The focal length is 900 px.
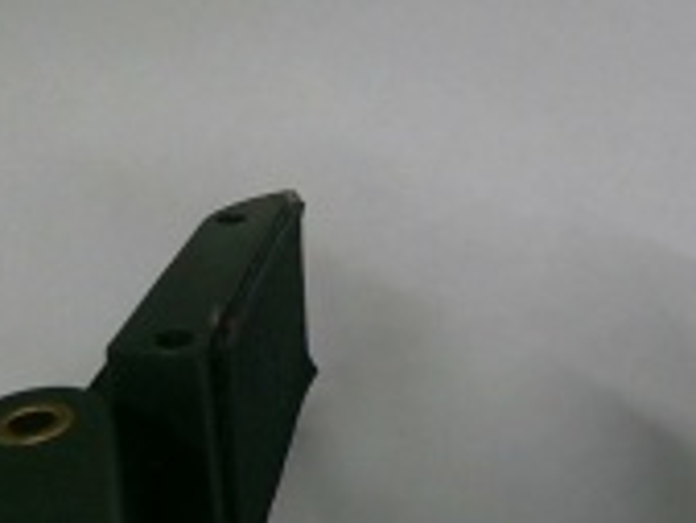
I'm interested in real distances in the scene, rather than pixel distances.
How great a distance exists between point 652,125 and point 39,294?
0.094 metres

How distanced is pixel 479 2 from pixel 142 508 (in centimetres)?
11.1

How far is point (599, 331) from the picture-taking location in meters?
0.119

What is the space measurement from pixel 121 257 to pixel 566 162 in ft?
0.217

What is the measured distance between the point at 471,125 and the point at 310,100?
2.5 cm

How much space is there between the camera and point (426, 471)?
0.109 metres

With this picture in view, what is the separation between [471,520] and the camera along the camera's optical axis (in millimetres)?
106

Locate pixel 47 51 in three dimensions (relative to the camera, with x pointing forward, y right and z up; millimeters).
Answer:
(144, -46, 33)

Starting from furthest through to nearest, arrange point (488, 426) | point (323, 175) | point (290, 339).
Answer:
1. point (323, 175)
2. point (488, 426)
3. point (290, 339)

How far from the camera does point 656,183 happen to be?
133 mm

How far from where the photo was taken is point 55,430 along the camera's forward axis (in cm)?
6.7

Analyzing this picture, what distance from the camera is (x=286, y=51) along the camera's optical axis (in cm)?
14.5

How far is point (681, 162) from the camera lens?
135 millimetres

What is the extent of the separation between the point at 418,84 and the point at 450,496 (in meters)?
0.067

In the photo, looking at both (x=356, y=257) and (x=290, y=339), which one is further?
(x=356, y=257)

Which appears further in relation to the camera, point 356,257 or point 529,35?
point 529,35

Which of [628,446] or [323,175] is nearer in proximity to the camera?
[628,446]

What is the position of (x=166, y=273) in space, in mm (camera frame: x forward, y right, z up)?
(79, -15, -1)

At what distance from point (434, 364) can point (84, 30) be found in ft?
0.258

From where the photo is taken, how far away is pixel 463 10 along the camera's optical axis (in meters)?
0.152

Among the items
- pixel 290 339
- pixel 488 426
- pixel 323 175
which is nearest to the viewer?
pixel 290 339

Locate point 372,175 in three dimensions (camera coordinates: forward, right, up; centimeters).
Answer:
(13.3, 0.4, 1.3)

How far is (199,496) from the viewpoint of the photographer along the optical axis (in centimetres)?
7.0
